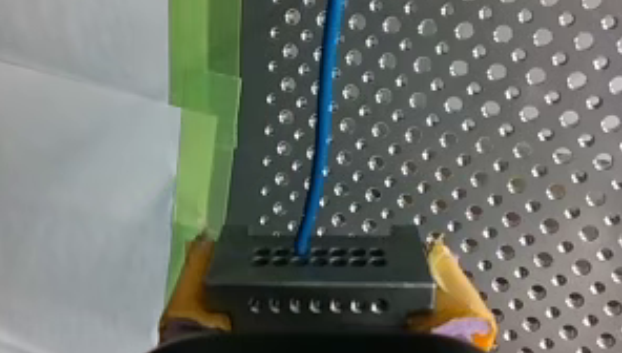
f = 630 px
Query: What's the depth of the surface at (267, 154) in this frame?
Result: 40.0 centimetres.
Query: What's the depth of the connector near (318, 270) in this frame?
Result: 11.4 centimetres.
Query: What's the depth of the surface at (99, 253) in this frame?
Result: 47.7 centimetres.
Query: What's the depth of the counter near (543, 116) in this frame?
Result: 33.9 centimetres.
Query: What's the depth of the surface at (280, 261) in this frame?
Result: 11.7 centimetres.
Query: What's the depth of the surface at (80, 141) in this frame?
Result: 45.5 centimetres.
